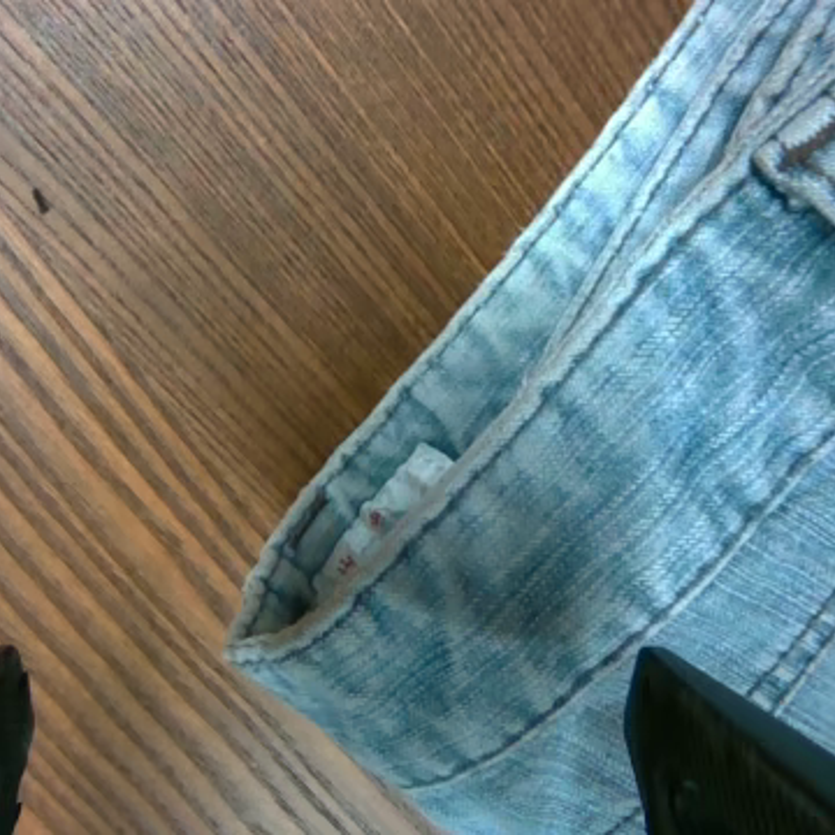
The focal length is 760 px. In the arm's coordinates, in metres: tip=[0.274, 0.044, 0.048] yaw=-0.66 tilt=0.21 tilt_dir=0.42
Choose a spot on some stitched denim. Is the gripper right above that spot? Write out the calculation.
Stitched denim: pixel (738, 390)
Spot straight below the gripper: (302, 521)
Error right in the picture ≈ 0.084 m
Error up in the picture ≈ 0.026 m
Picture right, in the arm's axes = (cos(yaw), sin(yaw)) = (cos(-0.66), sin(-0.66)) = (0.790, -0.613)
Picture up, in the arm's axes = (-sin(yaw), cos(yaw)) = (0.613, 0.790)
Move = error right × picture right + error up × picture up = 0.084 × (0.790, -0.613) + 0.026 × (0.613, 0.790) = (0.082, -0.031) m
New position = tip + move = (0.274, 0.044) + (0.082, -0.031) = (0.356, 0.013) m
Distance to move = √(0.082² + (-0.031)²) = 0.088 m
Lined up (within 0.02 m)? 0.088 ≥ 0.02, so no
